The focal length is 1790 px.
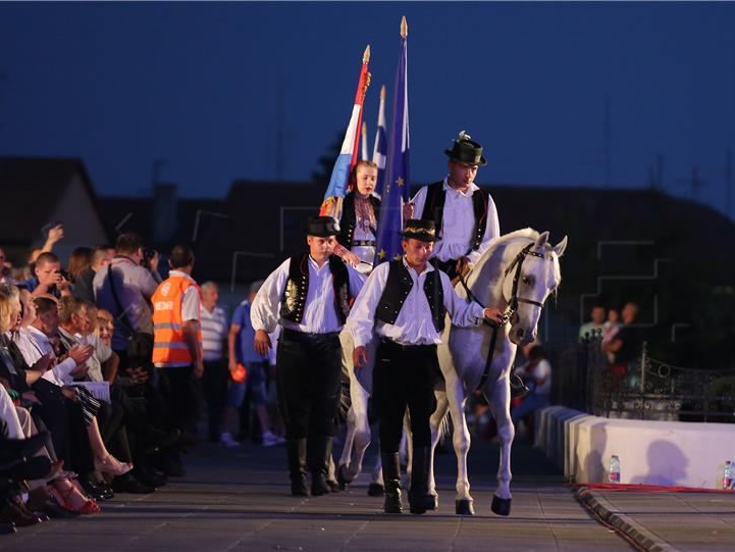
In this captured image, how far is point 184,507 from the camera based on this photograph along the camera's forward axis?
44.5 ft

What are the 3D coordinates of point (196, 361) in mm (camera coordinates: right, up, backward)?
(-1621, -811, -16952)

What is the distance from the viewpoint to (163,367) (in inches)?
669

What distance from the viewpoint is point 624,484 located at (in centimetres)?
1624

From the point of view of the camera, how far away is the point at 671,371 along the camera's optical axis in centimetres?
1702

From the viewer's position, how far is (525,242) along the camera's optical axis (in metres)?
13.7

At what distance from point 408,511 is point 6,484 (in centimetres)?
396

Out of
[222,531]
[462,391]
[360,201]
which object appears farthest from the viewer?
[360,201]

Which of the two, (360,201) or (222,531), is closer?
(222,531)

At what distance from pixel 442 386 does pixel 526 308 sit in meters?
1.31

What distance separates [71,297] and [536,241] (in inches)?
153

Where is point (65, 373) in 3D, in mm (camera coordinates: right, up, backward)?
(-2269, -736, -13467)

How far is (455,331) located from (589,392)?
546 centimetres

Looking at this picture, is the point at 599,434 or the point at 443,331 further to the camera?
the point at 599,434

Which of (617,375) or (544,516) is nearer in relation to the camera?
(544,516)

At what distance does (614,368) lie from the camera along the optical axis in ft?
58.7

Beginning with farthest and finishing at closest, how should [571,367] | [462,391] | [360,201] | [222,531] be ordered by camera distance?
[571,367], [360,201], [462,391], [222,531]

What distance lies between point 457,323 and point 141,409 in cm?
326

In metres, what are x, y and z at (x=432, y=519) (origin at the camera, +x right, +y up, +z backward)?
(0.47, -1.75, -12.84)

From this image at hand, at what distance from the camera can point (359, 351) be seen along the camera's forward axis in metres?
13.2

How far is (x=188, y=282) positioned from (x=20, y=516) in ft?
18.2

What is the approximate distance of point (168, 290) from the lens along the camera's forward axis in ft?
55.6

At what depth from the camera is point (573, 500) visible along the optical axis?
601 inches
